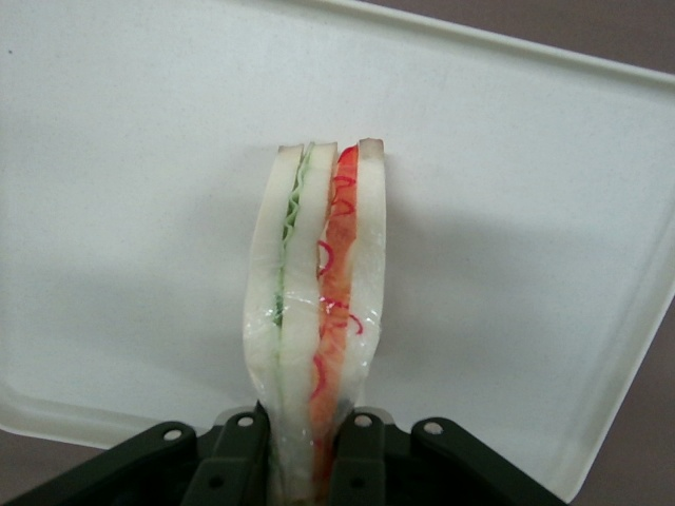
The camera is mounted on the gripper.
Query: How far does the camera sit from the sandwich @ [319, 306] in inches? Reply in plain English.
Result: That's 5.0 in.
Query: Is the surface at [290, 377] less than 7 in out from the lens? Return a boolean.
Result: true
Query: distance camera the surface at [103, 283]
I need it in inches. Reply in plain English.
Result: Somewhere near 9.0 in.
